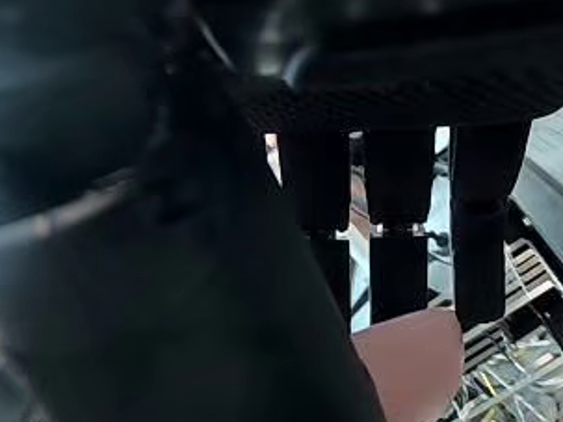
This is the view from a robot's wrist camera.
distance camera point x=19, y=177
Options: 53 mm | 18 mm | 31 mm
Answer: 53 mm
Can you see whether point x=132, y=328 or point x=274, y=101 is farther from the camera?
Options: point x=132, y=328 | point x=274, y=101
Answer: point x=274, y=101
point x=210, y=99 further than 20 mm from cam
Options: Yes | No
Answer: Yes
Tell me the distance from the viewpoint to point x=476, y=103.
Options: 45 mm | 74 mm
Answer: 74 mm
Find the real distance, not the image one, between point x=19, y=177 and point x=476, y=103.
Options: 53 mm | 38 mm
Answer: 53 mm
